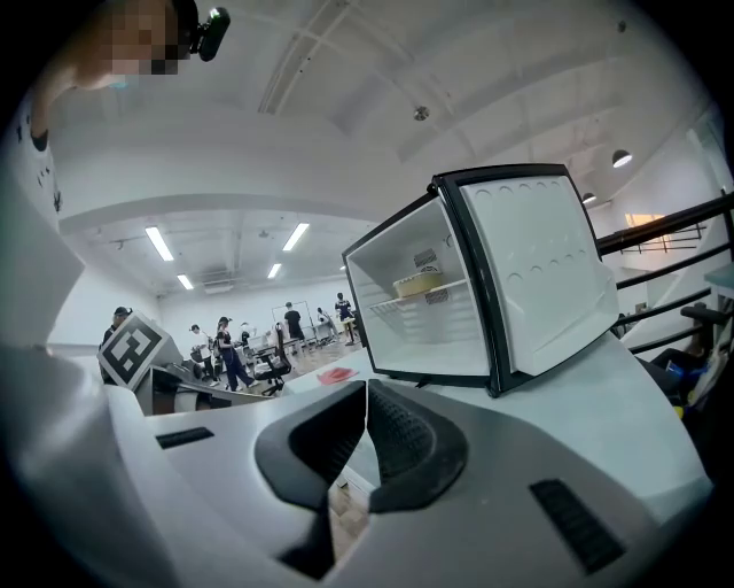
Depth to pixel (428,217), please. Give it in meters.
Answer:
0.429 m
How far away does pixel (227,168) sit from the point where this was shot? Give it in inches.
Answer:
39.6 in
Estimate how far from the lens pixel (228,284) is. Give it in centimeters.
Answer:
386.6 cm
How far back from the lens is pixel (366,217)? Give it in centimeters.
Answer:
218.9 cm
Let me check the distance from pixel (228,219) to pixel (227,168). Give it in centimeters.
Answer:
190.5 cm
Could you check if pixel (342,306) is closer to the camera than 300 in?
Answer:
yes
